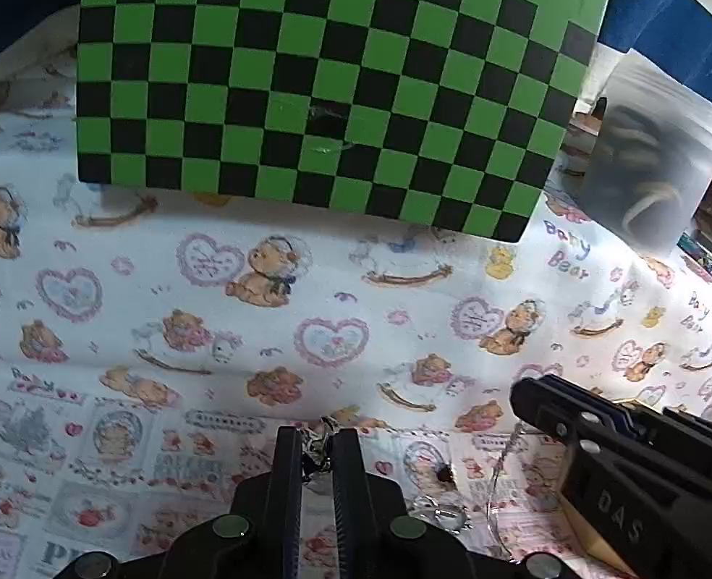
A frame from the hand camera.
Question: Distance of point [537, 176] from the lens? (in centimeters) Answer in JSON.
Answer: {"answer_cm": 15.7}

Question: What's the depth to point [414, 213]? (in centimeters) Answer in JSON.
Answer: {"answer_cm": 16.1}

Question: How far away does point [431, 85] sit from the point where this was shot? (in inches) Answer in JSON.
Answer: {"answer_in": 5.2}

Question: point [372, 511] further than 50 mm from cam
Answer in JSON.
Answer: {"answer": true}

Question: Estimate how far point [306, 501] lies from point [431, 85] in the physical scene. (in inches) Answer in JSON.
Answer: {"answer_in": 7.6}

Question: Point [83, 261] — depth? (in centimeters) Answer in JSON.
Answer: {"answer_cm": 17.2}

